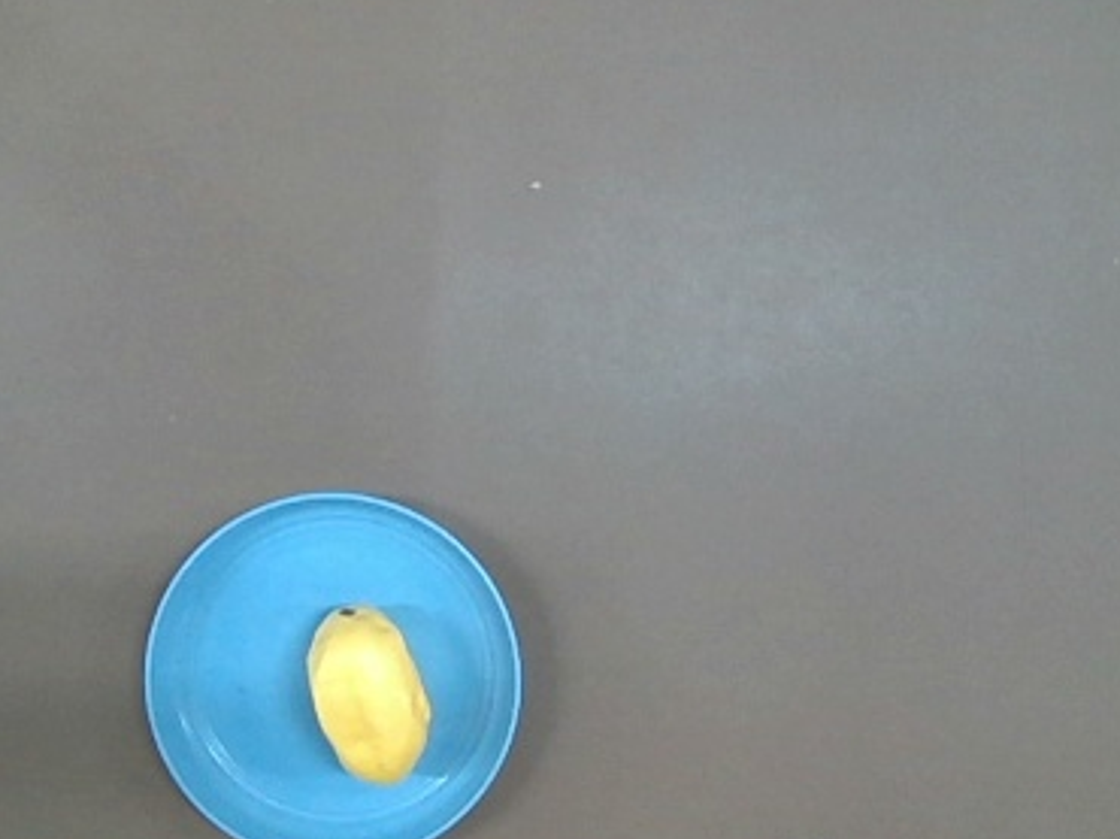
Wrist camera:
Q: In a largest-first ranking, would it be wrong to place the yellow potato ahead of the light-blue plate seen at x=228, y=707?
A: Yes.
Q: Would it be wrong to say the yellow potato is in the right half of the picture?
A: Yes.
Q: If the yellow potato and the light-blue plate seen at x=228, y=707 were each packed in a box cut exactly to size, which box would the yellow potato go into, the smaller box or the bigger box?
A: The smaller box.
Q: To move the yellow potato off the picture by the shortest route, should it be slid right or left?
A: Left.
